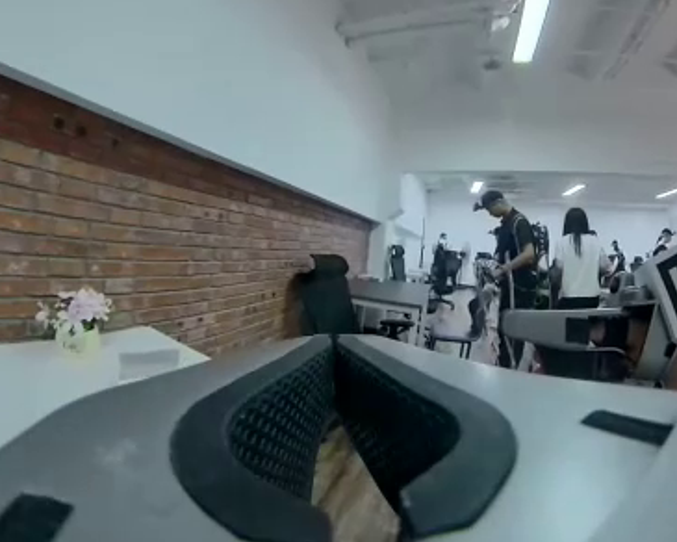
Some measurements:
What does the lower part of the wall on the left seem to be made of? Reddish-brown brick
The spot at pixel (147, 361) is less than 40 inches from camera, true? (yes/no) Yes.
Give me the depth of the flower pot at pixel (75, 314). About 21.2 inches.
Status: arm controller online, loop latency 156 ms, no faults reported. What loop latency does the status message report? 156 ms
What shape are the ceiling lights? Long, thin rectangles
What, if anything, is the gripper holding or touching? The gripper does not appear to be holding anything.
